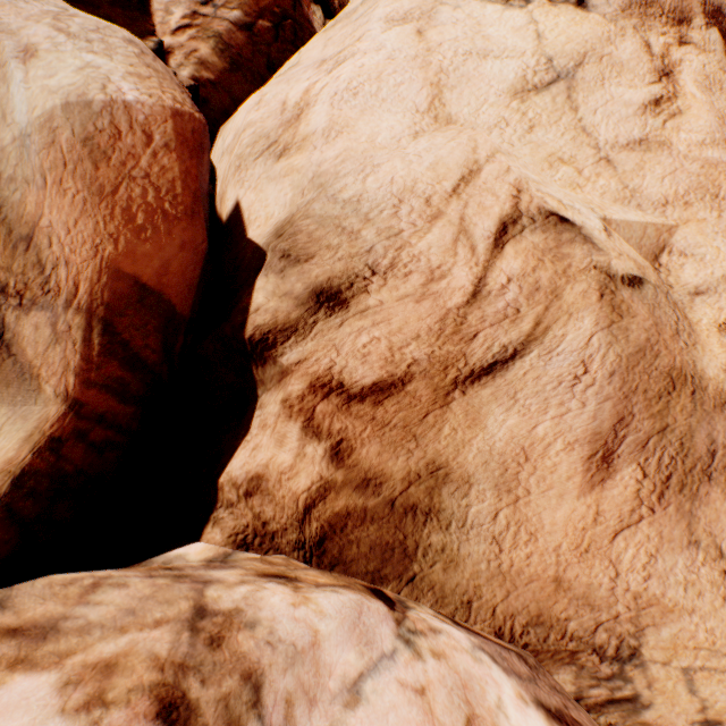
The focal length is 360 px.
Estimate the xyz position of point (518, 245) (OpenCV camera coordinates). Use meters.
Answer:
(1.51, -1.13, 3.51)

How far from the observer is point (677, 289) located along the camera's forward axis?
13.6ft

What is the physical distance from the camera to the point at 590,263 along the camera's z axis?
339 centimetres

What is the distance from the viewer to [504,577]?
318 centimetres

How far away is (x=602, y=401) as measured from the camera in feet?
10.3

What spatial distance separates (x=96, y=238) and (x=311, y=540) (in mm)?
3142

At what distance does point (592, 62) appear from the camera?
487 cm

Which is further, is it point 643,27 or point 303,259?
point 643,27

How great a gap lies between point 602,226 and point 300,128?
378 centimetres

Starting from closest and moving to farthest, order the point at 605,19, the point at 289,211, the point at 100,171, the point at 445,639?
the point at 445,639 → the point at 100,171 → the point at 289,211 → the point at 605,19

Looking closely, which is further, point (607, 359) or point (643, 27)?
point (643, 27)

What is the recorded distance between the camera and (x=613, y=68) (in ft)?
16.2

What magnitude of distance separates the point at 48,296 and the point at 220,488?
7.62 ft

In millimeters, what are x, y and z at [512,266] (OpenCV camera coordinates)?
(1433, -932, 3488)

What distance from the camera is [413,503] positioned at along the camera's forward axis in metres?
3.37

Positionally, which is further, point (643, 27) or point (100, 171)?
point (643, 27)

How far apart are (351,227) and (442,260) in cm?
104

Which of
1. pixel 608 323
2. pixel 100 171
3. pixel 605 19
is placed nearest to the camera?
pixel 100 171

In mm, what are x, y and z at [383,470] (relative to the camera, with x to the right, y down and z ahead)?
(192, 979, 3314)

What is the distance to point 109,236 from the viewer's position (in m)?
3.00

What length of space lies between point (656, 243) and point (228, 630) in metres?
5.56

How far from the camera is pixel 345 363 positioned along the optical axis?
3436 millimetres

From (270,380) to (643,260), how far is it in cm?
439
